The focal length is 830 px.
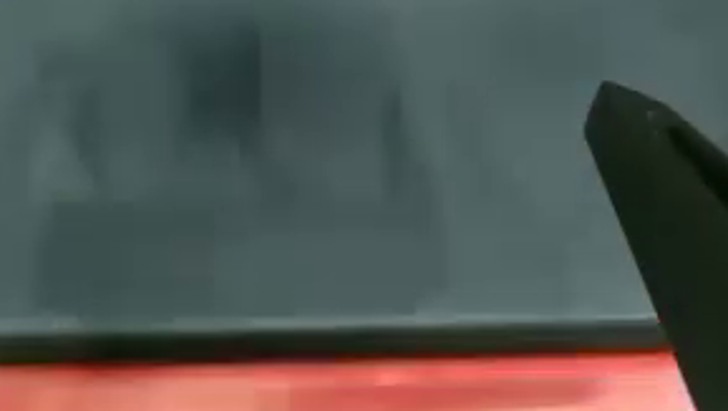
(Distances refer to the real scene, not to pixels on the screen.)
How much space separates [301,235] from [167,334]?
45mm

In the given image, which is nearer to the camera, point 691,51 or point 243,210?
point 243,210

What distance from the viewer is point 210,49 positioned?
230mm

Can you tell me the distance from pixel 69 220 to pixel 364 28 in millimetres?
104

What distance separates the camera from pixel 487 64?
256mm

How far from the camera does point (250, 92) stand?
23.1 cm

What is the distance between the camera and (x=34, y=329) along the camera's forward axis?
19.7cm

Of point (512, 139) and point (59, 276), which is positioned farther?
point (512, 139)

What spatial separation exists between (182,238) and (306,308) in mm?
38

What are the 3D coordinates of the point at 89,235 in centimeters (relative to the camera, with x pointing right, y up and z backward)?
(-7.2, -0.8, -20.7)

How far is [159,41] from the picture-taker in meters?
0.23

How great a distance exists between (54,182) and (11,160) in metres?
0.01

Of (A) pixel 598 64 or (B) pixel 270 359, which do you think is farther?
(A) pixel 598 64

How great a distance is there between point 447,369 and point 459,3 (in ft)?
0.36

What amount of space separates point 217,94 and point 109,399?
8.8 cm

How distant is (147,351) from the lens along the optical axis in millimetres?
206

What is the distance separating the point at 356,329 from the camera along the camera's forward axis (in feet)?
0.73

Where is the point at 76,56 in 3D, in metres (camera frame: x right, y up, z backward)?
(-0.081, 0.041, -0.218)

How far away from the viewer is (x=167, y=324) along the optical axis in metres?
0.21

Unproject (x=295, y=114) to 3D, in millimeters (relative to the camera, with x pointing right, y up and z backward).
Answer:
(-20, 26, -234)

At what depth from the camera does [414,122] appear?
0.800 feet
